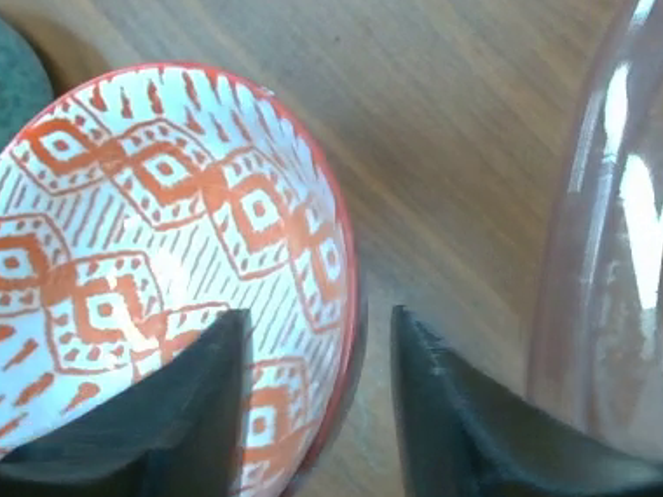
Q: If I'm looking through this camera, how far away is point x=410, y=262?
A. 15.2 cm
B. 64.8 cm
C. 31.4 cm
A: C
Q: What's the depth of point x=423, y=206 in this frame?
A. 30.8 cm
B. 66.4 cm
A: A
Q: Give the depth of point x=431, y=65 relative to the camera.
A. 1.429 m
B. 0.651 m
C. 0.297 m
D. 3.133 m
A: C
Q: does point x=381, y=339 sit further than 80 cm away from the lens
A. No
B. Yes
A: A
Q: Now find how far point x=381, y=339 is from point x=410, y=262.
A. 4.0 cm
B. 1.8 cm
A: A
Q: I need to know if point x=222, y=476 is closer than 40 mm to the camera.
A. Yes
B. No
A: B
